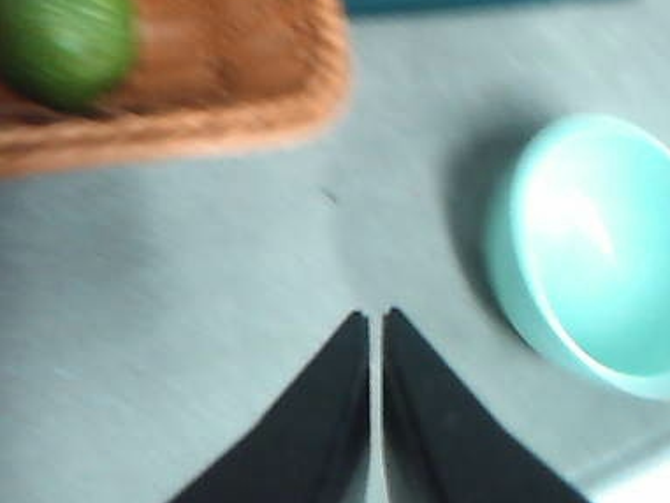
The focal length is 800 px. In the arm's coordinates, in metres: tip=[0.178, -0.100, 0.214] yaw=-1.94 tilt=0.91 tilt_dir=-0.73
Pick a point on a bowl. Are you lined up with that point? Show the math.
Bowl: pixel (607, 241)
Going straight down, the gripper lands at: (149, 460)
Gap right in the image ≈ 0.218 m
Gap up in the image ≈ 0.112 m
Image right, in the arm's axes = (cos(yaw), sin(yaw)) = (cos(-1.94), sin(-1.94)) = (-0.361, -0.933)
Image up, in the arm's axes = (-sin(yaw), cos(yaw)) = (0.933, -0.361)
Move = gap right × image right + gap up × image up = 0.218 × (-0.361, -0.933) + 0.112 × (0.933, -0.361) = (0.026, -0.244) m
Target = tip + move = (0.178, -0.100) + (0.026, -0.244) = (0.204, -0.344) m
Distance to move = √(0.026² + (-0.244)²) = 0.245 m
Lined up (within 0.02 m)? 0.245 ≥ 0.02, so no
